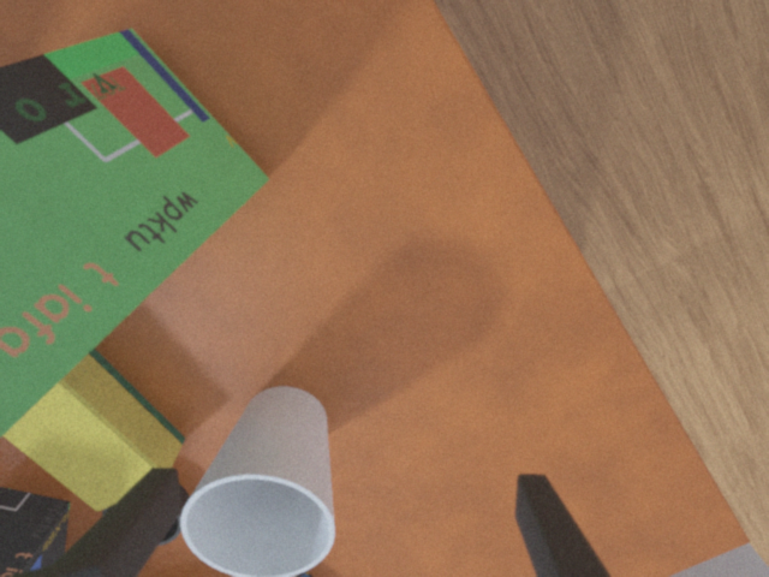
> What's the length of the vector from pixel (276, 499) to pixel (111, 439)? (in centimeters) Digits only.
11.4
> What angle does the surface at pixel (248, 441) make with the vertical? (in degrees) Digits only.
8
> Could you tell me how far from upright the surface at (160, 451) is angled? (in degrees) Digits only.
0
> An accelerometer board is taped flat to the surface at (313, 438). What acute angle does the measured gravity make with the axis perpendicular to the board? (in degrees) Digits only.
82
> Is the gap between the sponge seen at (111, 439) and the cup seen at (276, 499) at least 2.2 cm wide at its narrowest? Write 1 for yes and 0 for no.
1
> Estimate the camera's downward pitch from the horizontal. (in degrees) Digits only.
65
